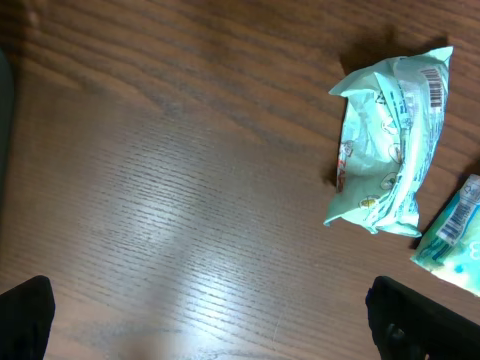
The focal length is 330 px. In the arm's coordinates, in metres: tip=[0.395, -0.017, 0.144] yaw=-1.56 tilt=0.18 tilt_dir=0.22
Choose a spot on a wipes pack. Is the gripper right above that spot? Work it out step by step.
Wipes pack: at (391, 141)
Spot straight below the gripper: (215, 169)
Error right in the image ≈ 0.105 m
Error up in the image ≈ 0.030 m
Image right, in the arm's axes = (cos(yaw), sin(yaw)) = (cos(-1.56), sin(-1.56)) = (0.011, -1.000)
Image up, in the arm's axes = (-sin(yaw), cos(yaw)) = (1.000, 0.011)
Move = error right × image right + error up × image up = 0.105 × (0.011, -1.000) + 0.030 × (1.000, 0.011) = (0.031, -0.105) m
Target = tip + move = (0.395, -0.017) + (0.031, -0.105) = (0.426, -0.122) m
Distance to move = √(0.031² + (-0.105)²) = 0.109 m
Lined up (within 0.02 m)? 0.109 ≥ 0.02, so no
